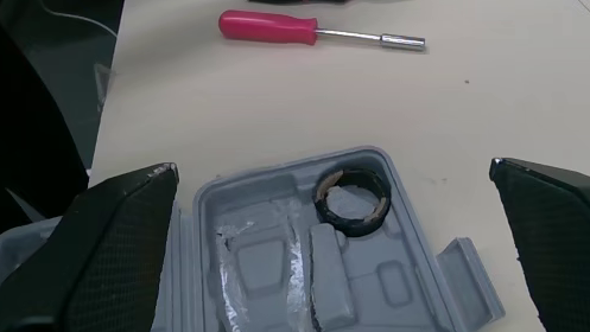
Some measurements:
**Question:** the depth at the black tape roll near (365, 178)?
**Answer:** It's roughly 27.6 cm from the lens.

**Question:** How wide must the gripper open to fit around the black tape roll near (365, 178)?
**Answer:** Looks like 4.3 cm.

